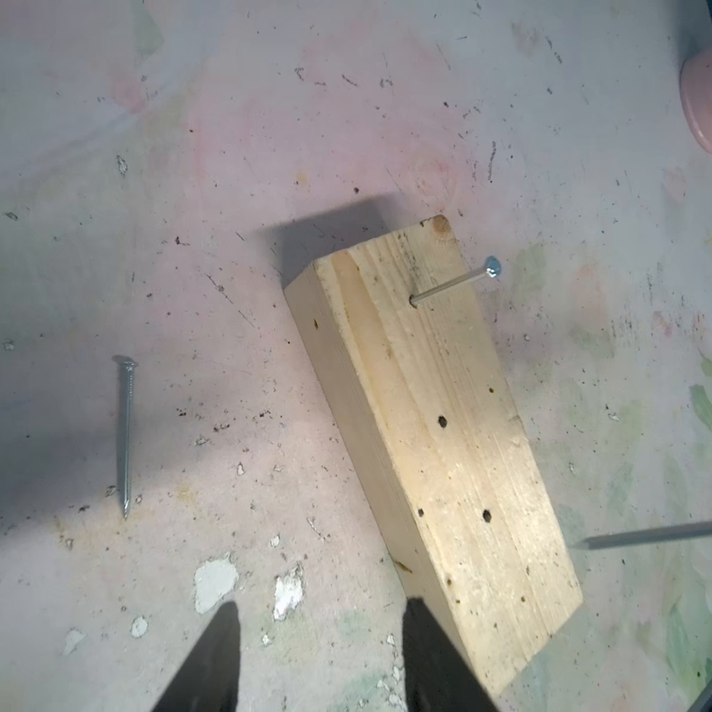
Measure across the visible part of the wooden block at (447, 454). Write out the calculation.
Actual span ≈ 19.9 cm
Opposite edges: (361, 244), (530, 658)
Span in pixels = √((530 - 361)² + (658 - 244)²) = 447 px
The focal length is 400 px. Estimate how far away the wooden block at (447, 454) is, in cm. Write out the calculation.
Depth = focal length · actual span / span in pixels = 400 · 19.9 / 447 = 17.8 cm
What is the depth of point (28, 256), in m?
0.155
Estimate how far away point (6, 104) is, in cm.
15.6
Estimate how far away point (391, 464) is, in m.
0.169
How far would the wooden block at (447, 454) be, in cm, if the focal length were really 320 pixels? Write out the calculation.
Depth = focal length · actual span / span in pixels = 320 · 19.9 / 447 = 14.2 cm
